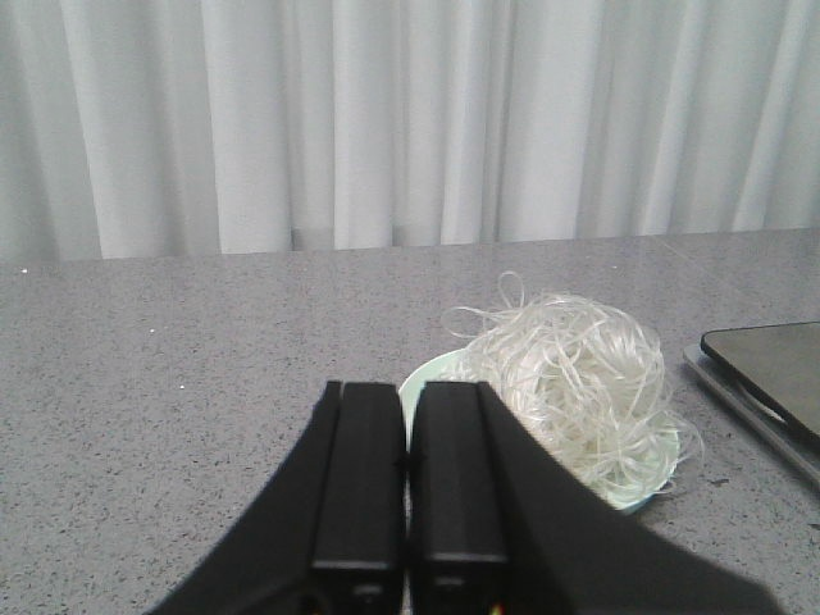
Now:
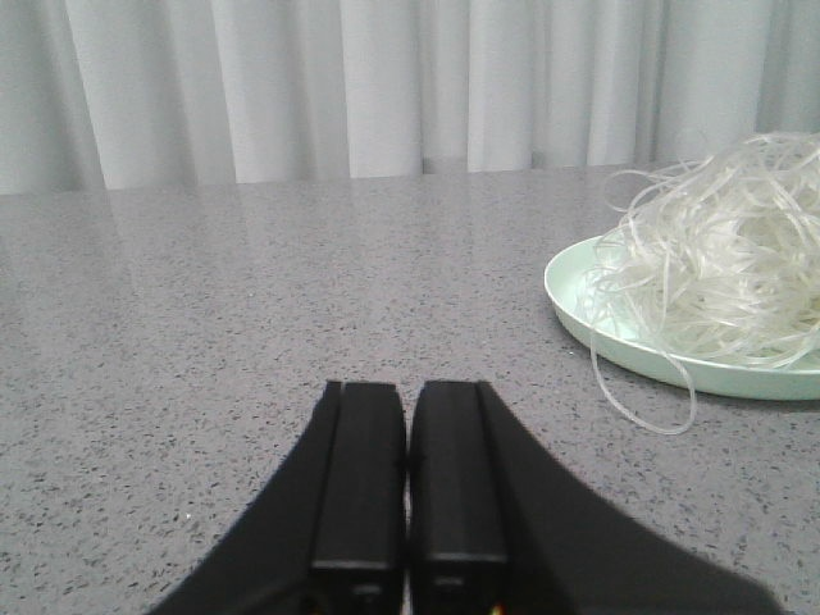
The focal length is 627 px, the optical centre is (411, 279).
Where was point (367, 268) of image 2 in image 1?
[239, 379]
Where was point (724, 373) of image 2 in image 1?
hidden
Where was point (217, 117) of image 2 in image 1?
[80, 189]
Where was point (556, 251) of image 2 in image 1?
[408, 356]
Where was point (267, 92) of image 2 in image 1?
[134, 169]
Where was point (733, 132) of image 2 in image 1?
[560, 218]
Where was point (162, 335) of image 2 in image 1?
[41, 474]
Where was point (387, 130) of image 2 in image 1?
[257, 206]
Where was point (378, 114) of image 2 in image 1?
[248, 193]
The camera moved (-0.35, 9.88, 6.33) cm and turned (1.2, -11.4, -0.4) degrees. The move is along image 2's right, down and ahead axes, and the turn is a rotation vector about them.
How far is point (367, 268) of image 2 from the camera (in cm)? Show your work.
Same point in image 1: (239, 379)
Lens distortion: small
Corrected for the turn = (239, 379) rotated by (-1.2, 11.4, 0.4) degrees = (367, 388)
Parallax in y = 388 − 268 = 120 px
Pixels from centre = 388 − 279 = 109 px
Depth = (focal length × move down − pixels from centre × move ahead) ÷ parallax = (627 × 9.88 − 109 × 6.33) ÷ 120 = (6194.76 − 689.97) ÷ 120 = 5504.79 ÷ 120 = 45.9 cm
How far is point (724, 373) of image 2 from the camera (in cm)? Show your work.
Same point in image 1: hidden, so can't triangulate
Depth by eye ≈ 26.8 cm
